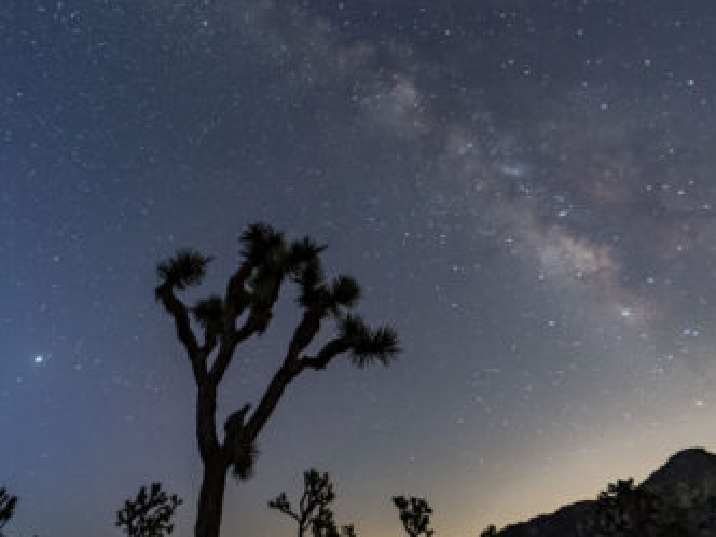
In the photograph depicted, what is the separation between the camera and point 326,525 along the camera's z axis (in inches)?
1925

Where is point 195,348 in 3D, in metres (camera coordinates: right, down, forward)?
(-3.62, 1.79, 12.32)

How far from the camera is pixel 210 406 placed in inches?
458

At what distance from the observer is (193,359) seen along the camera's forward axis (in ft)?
40.0

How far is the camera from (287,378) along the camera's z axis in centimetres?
1243

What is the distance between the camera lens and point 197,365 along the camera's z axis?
12.1 metres

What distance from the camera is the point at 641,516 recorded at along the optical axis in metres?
52.6

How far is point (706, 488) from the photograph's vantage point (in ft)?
270

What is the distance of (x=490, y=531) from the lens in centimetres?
6292

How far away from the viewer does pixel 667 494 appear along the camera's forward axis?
87.2m
